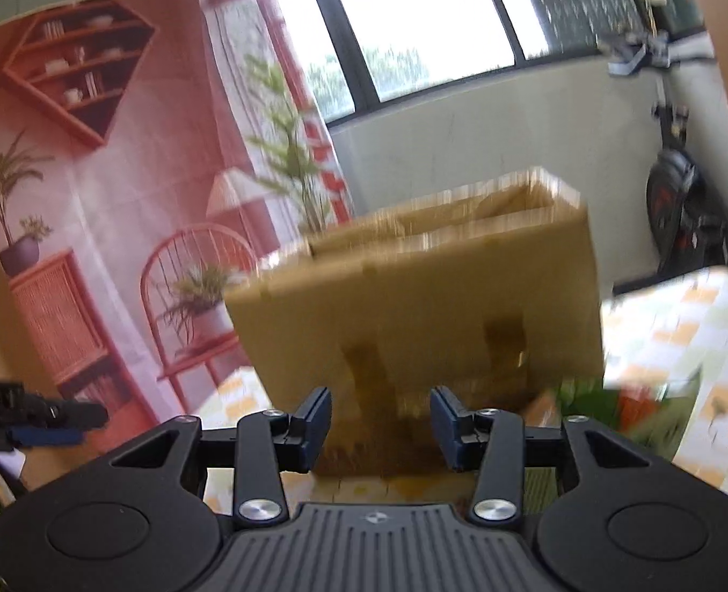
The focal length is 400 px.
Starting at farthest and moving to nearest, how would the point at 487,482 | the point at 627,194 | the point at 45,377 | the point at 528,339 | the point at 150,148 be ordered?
the point at 627,194 > the point at 150,148 > the point at 45,377 > the point at 528,339 > the point at 487,482

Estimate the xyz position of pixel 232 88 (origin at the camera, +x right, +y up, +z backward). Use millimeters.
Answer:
(-453, 706, -1196)

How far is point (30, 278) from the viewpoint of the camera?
0.764 meters

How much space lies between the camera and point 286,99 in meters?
1.354

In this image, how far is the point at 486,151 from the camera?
1.530m

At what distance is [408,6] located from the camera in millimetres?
1492

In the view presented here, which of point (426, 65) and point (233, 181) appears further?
point (426, 65)

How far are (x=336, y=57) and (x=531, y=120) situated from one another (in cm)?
93.2

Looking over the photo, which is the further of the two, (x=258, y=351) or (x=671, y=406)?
(x=258, y=351)

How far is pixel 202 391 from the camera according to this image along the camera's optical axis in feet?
3.642

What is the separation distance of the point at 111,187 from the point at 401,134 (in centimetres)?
115.9

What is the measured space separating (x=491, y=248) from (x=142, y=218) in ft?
3.447

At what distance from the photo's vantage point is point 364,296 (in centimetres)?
28.3

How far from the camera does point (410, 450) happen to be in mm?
330

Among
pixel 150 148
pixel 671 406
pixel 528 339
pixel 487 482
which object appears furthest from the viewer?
pixel 150 148

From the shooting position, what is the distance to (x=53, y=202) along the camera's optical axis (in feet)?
2.652

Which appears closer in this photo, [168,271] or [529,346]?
[529,346]

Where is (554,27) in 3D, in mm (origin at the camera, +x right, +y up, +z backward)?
(851, 1224, -1373)

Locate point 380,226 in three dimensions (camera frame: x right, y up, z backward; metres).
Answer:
(0.019, 0.081, -0.463)

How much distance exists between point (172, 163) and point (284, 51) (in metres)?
0.682

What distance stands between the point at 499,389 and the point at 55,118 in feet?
3.993

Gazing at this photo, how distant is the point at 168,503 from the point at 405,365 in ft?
0.829

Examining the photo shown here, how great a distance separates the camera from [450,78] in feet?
5.106
